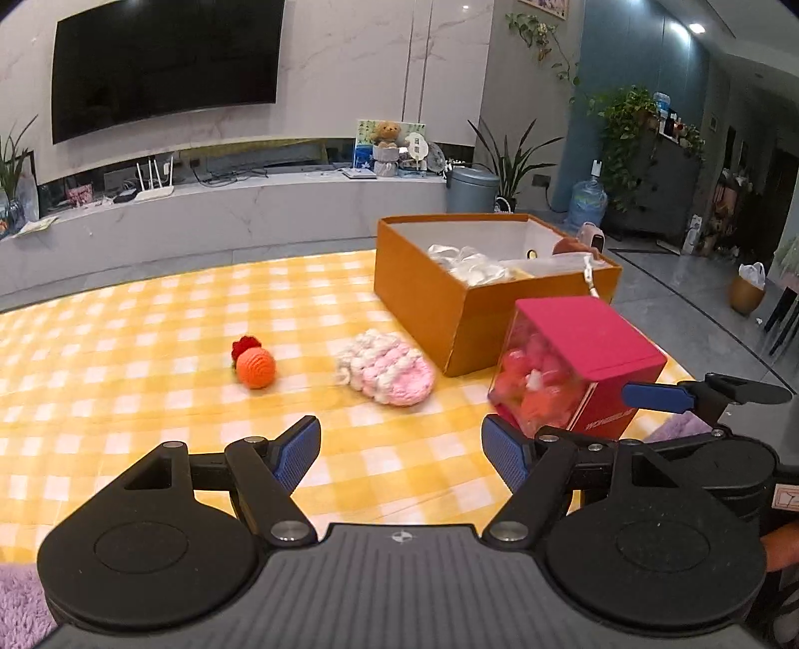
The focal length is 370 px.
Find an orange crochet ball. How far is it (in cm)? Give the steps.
Position in the image: (256, 363)
Edges: (255, 347), (255, 389)
Size in the image = 389 - 347 = 42 px
Real size ≈ 4.2 cm
Distance = focal length × real size / size in the image = 370 × 4.2 / 42 = 37.0 cm
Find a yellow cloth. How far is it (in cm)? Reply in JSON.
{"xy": [106, 375], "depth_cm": 33.3}
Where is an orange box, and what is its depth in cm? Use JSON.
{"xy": [459, 325], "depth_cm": 36.4}
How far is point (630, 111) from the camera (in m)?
1.891
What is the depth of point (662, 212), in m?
2.406
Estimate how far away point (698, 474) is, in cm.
10.2
